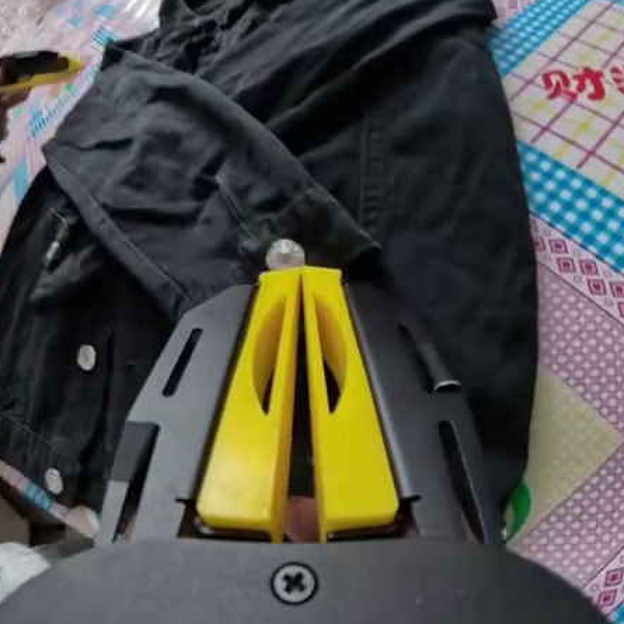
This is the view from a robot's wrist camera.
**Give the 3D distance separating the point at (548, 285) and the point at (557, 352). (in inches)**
1.4 inches

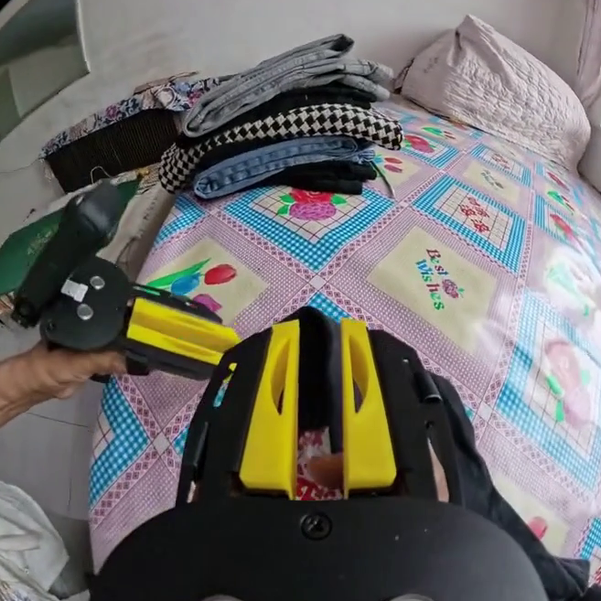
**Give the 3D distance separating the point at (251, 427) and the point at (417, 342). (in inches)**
9.2 inches

